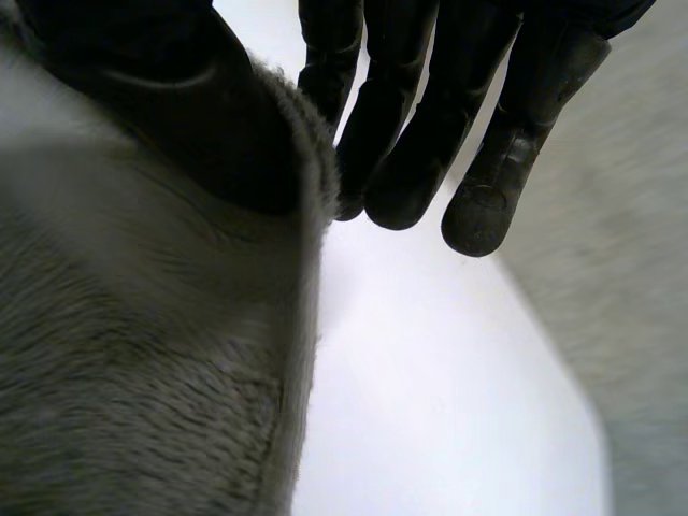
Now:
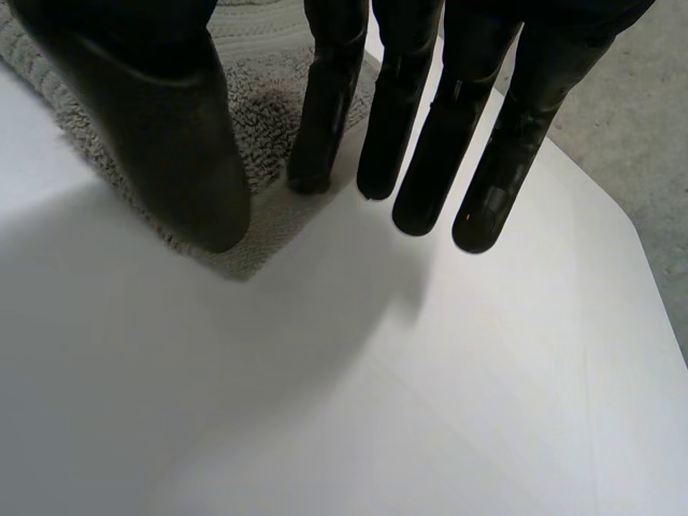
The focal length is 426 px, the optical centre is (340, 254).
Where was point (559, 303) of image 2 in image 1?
out of view
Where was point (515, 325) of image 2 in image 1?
out of view
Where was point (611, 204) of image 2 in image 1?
[586, 413]
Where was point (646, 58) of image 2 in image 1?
[642, 301]
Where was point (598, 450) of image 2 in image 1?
out of view
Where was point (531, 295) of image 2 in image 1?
out of view
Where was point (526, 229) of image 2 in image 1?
[501, 485]
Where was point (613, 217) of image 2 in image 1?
[585, 434]
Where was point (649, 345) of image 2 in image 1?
out of view
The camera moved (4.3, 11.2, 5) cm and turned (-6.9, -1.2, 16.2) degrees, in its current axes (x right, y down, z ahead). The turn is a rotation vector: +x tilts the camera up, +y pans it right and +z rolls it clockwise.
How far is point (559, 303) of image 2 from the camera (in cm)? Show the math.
In image 1: out of view, so can't triangulate
Depth ≈ 24.1 cm
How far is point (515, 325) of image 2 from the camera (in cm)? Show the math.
In image 1: out of view, so can't triangulate
Depth ≈ 19.4 cm
